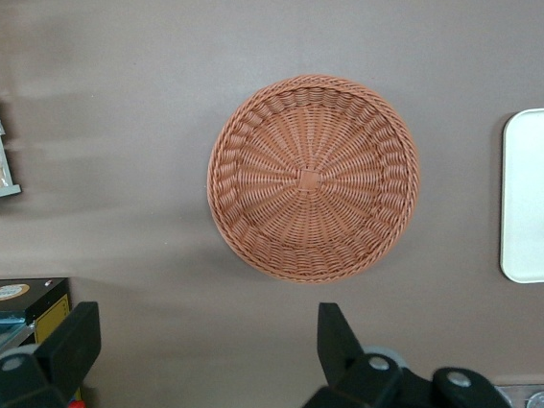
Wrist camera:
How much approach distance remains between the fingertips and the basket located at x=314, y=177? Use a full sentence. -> Projected onto the approach axis, the distance from the fingertips to the basket comes to 40.1 cm.
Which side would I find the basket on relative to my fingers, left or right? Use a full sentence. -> The basket lies to the gripper's right.
